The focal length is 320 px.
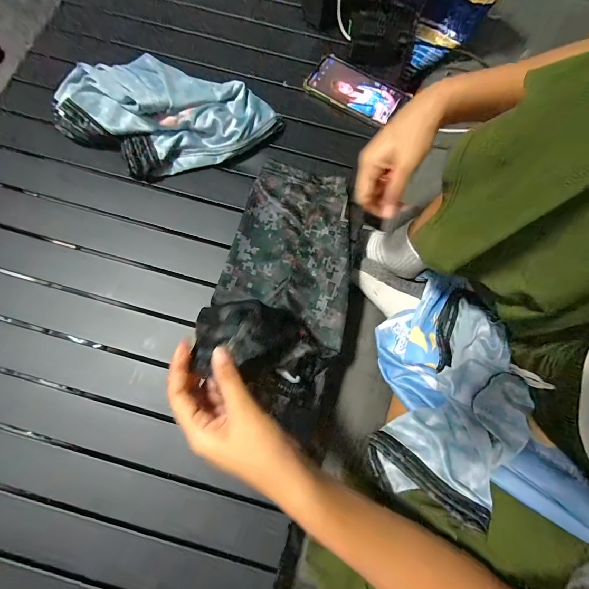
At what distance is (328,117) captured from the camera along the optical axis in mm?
511

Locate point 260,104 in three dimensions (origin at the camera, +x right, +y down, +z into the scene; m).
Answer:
(-0.052, -0.289, 0.481)

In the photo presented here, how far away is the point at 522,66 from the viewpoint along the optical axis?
290 millimetres

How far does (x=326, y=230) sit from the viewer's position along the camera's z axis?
44.3cm

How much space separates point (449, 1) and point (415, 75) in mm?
121

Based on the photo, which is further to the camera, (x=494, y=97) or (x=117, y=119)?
(x=117, y=119)

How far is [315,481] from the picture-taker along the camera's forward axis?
237 mm

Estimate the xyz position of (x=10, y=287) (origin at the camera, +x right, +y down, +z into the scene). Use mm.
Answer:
(-373, -9, 417)

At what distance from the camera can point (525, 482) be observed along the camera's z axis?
0.335m

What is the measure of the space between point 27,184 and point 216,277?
308 mm

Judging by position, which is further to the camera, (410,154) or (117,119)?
(117,119)

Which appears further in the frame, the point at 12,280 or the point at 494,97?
the point at 12,280

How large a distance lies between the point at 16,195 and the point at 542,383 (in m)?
0.723

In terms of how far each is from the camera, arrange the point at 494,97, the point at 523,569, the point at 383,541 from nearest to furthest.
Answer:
the point at 383,541
the point at 494,97
the point at 523,569

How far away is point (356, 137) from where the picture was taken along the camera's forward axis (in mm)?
505

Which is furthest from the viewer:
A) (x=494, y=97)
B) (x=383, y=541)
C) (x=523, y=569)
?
(x=523, y=569)

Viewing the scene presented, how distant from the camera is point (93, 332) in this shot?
15.87 inches

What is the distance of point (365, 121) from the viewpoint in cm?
50.2

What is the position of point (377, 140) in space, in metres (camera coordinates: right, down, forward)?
(0.086, -0.159, 0.327)

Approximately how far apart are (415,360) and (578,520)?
0.213 metres

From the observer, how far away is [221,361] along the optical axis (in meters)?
0.261

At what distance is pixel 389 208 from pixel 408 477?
0.959ft

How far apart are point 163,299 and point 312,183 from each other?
0.262 m
